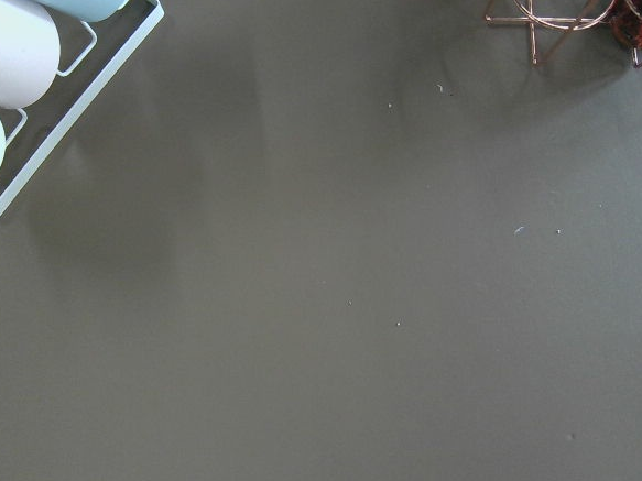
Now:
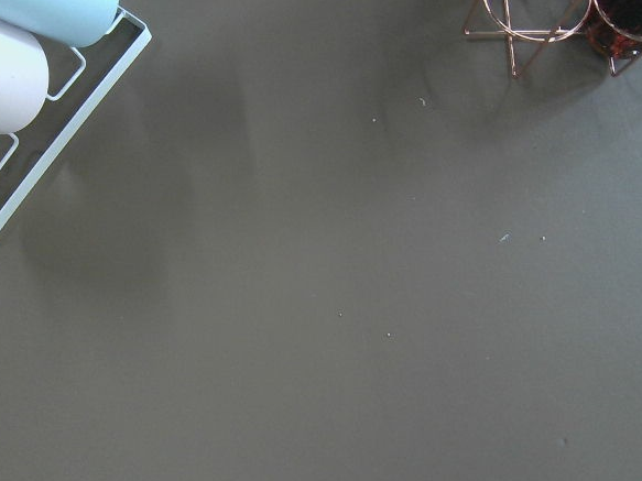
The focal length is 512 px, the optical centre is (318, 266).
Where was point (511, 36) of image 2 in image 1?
[533, 23]
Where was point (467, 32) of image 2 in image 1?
[488, 18]
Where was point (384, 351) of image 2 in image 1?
[393, 341]
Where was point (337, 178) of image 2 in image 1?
[350, 164]
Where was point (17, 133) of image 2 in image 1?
[25, 109]
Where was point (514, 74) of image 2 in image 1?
[535, 62]
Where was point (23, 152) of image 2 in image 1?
[32, 127]
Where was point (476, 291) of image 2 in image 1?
[488, 283]
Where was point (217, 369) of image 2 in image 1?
[224, 354]
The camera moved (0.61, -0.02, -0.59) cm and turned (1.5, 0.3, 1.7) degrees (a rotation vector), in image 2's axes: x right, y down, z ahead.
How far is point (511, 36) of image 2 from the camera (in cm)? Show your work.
Same point in image 1: (533, 23)
Lens distortion: small
Without the rotation = (533, 23) rotated by (-1.5, -0.3, -1.7) degrees = (520, 34)
Shift in x = 520 − 511 = 9 px, too small to triangulate
Estimated depth ≈ 45.2 cm
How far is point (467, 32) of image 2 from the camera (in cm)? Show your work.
Same point in image 1: (488, 18)
Lens distortion: small
Without the rotation = (488, 18) rotated by (-1.5, -0.3, -1.7) degrees = (476, 30)
Shift in x = 476 − 467 = 9 px, too small to triangulate
Estimated depth ≈ 45.3 cm
